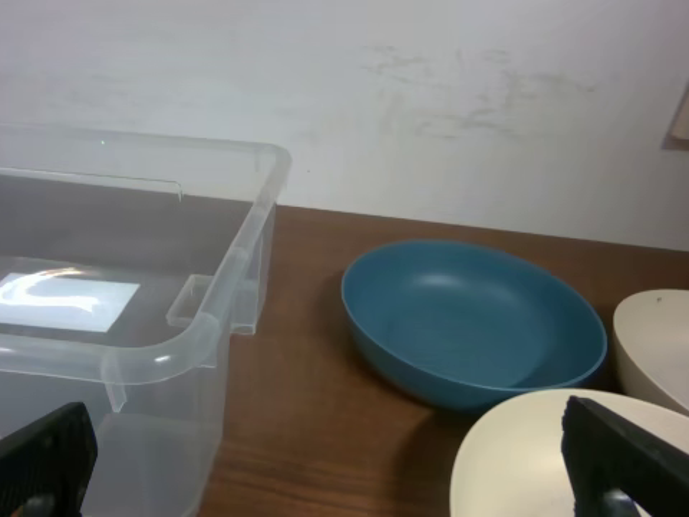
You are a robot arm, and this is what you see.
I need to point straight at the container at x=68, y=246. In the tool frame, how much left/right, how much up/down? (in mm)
Go 244mm left and 106mm down.
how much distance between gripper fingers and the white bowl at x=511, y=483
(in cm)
That's about 21.9cm.
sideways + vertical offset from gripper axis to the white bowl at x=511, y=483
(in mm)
The gripper should go 109mm right and 153mm down.
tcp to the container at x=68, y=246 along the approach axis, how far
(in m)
That'd be 0.340m.
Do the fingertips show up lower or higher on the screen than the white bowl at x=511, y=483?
In the photo, the fingertips appear higher than the white bowl at x=511, y=483.
